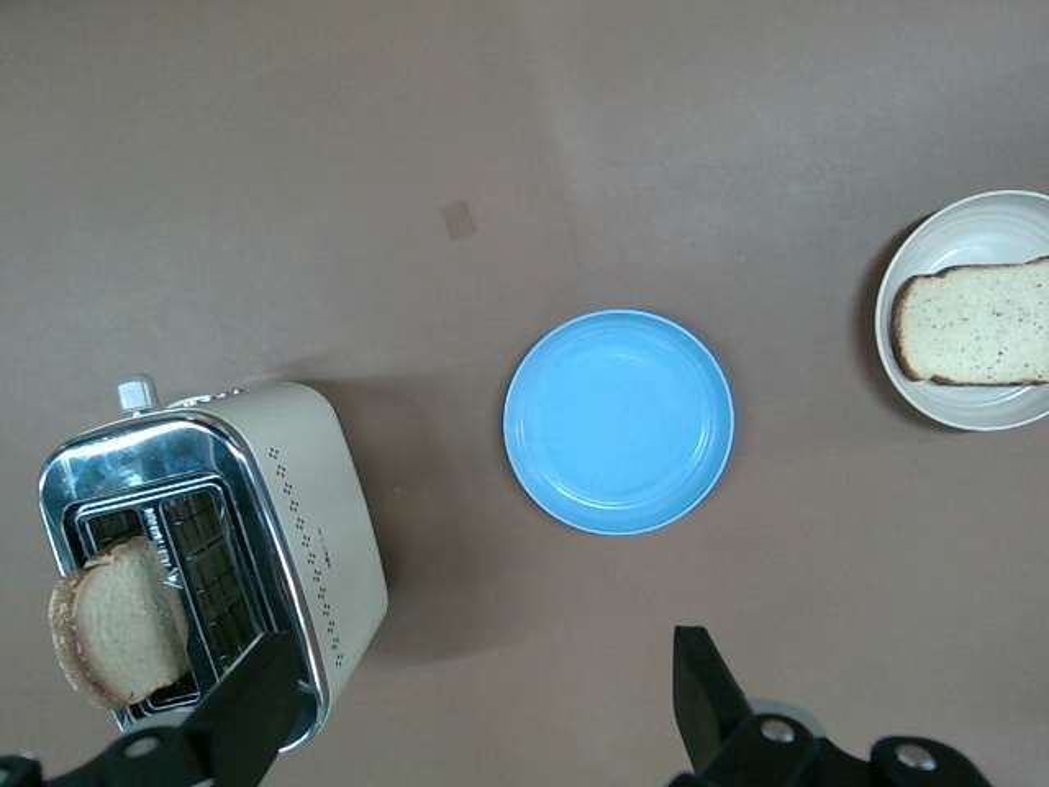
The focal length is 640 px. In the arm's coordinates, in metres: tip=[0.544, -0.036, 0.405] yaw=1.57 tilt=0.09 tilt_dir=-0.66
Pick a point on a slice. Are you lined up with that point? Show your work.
Slice: pixel (118, 623)
Where the gripper would land: (542, 399)
Offset right in the picture: about -0.264 m
Offset up in the picture: about -0.109 m
Picture right, in the arm's axes = (cos(yaw), sin(yaw)) = (cos(1.57), sin(1.57)) = (0.001, 1.000)
Picture up, in the arm's axes = (-sin(yaw), cos(yaw)) = (-1.000, 0.001)
Move = offset right * picture right + offset up * picture up = -0.264 * (0.001, 1.000) + (-0.109) * (-1.000, 0.001) = (0.109, -0.264) m
New position = tip + move = (0.544, -0.036) + (0.109, -0.264) = (0.653, -0.300) m
Length of the move = sqrt(0.109^2 + (-0.264)^2) = 0.286 m
Lined up (within 0.02 m)? 0.286 >= 0.02, so no
